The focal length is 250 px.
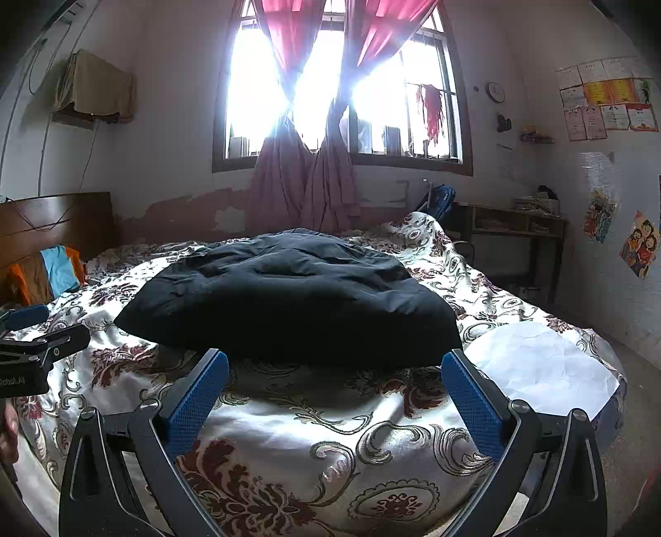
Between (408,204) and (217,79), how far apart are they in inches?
61.50

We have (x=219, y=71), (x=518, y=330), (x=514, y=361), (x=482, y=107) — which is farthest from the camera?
(x=482, y=107)

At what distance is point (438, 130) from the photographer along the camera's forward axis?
146.2cm

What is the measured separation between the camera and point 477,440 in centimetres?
6.6

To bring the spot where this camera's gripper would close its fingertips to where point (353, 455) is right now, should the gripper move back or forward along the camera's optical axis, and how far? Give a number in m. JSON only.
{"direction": "forward", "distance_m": 0.048}

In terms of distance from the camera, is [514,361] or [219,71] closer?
[514,361]

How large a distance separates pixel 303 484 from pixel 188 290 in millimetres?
302

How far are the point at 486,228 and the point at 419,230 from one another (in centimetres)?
45.4

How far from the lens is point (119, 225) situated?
1334 mm

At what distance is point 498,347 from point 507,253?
6.084 ft

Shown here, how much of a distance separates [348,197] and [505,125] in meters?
1.461

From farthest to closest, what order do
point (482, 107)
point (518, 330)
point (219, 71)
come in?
point (482, 107) → point (219, 71) → point (518, 330)

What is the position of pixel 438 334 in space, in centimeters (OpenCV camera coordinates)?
(14.1, 7.6, 31.0)

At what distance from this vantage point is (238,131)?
138.1 centimetres

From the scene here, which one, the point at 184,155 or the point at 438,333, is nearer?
the point at 438,333

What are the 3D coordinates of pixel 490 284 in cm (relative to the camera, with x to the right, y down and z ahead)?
(53.4, 2.6, 74.1)

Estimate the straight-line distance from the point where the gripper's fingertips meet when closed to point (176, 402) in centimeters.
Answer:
8.2

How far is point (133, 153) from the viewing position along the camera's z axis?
121.4 centimetres

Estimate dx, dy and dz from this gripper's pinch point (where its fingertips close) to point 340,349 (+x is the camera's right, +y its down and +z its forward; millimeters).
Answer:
(9, 53, 175)

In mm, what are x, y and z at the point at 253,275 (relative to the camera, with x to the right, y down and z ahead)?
(-107, -1, 336)

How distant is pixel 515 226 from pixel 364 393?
5.201ft

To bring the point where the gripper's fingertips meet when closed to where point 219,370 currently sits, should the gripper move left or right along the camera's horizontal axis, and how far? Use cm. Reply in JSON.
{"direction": "left", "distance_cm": 5.2}

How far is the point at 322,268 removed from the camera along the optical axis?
36.1cm

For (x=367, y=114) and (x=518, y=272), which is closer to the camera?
(x=367, y=114)

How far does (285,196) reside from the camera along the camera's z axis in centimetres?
141.5

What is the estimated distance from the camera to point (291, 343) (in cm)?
30.4

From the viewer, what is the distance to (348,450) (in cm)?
18.2
